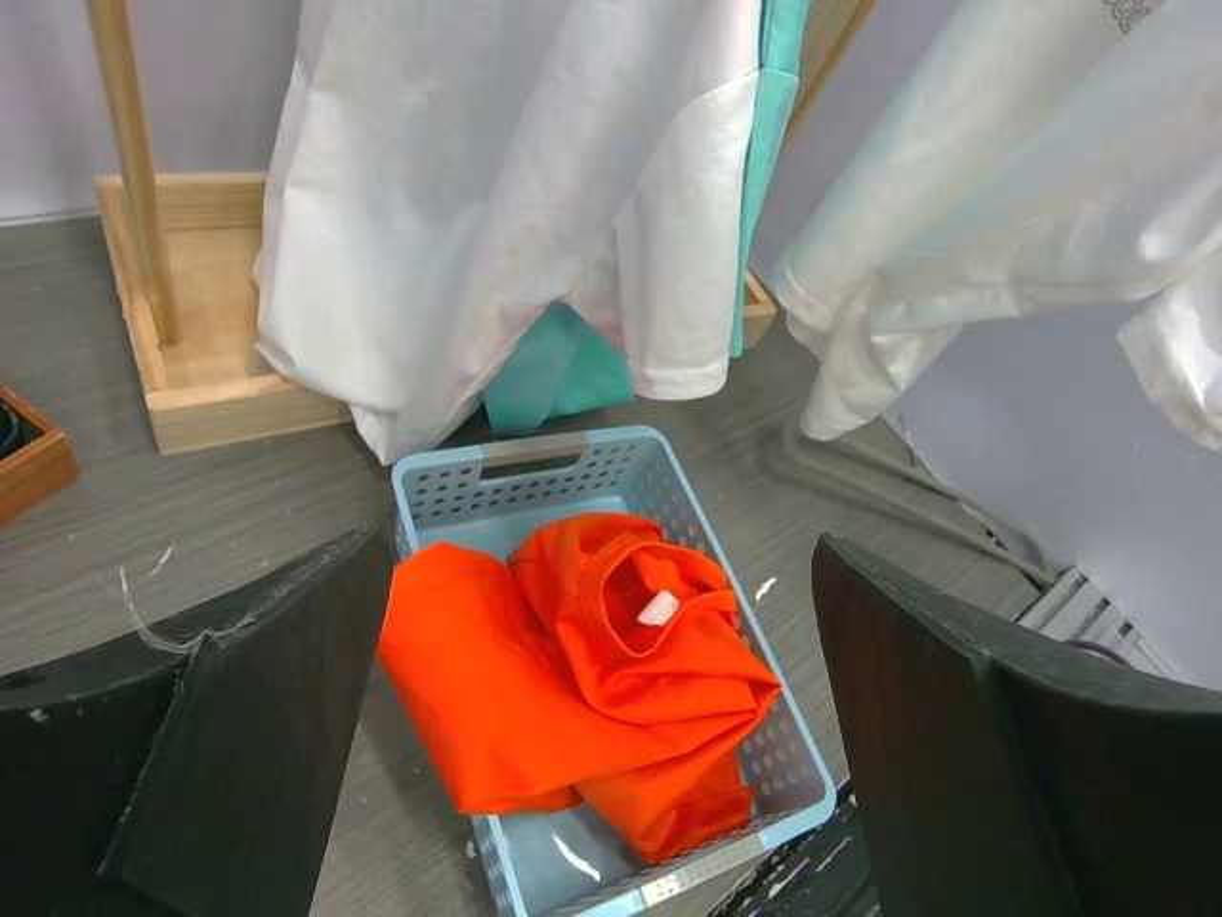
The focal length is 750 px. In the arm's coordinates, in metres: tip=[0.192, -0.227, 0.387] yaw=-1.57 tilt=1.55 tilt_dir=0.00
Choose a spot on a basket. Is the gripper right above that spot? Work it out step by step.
Basket: pixel (482, 497)
Going straight down, the gripper lands at: (396, 867)
Error right in the picture ~ 0.016 m
Error up in the picture ~ 0.239 m
Picture right, in the arm's axes = (cos(yaw), sin(yaw)) = (cos(-1.57), sin(-1.57)) = (0.001, -1.000)
Picture up, in the arm's axes = (-sin(yaw), cos(yaw)) = (1.000, 0.001)
Move = error right * picture right + error up * picture up = 0.016 * (0.001, -1.000) + 0.239 * (1.000, 0.001) = (0.239, -0.016) m
Target = tip + move = (0.192, -0.227) + (0.239, -0.016) = (0.431, -0.243) m
Distance to move = sqrt(0.239**2 + (-0.016)**2) = 0.240 m
Lined up (within 0.02 m)? 0.240 >= 0.02, so no
